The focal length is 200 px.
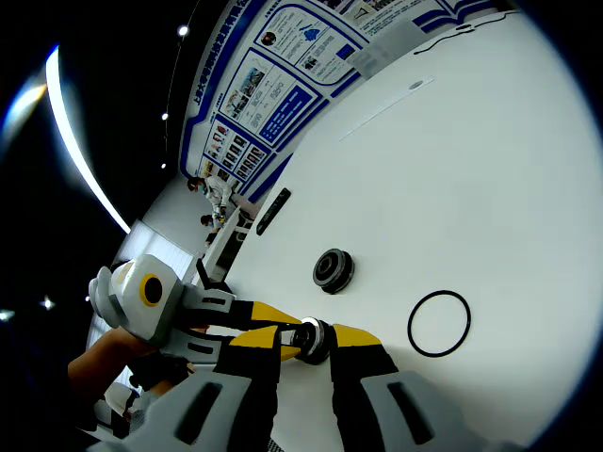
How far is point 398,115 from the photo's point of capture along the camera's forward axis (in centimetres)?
28.9

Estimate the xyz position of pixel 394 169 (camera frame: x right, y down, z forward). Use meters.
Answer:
(0.110, -0.080, 0.221)

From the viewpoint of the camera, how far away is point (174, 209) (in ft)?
12.587

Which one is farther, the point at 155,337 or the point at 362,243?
the point at 362,243

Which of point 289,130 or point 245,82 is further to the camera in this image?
point 289,130

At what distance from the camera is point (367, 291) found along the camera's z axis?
160 millimetres

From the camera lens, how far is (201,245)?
3.959 meters

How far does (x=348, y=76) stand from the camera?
1.582 metres

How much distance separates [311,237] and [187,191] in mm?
4806

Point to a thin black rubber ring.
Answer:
(411, 325)

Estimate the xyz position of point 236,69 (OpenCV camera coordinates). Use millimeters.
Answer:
(-833, -2004, 1705)

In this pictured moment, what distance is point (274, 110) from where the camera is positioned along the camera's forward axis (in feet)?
7.209

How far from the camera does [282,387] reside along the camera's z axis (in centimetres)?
16.2

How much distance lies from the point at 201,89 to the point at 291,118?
4.810 ft

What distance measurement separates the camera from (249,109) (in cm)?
224.7

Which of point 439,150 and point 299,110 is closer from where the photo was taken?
point 439,150

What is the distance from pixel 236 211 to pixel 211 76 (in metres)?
1.933

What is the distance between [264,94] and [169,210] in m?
3.361
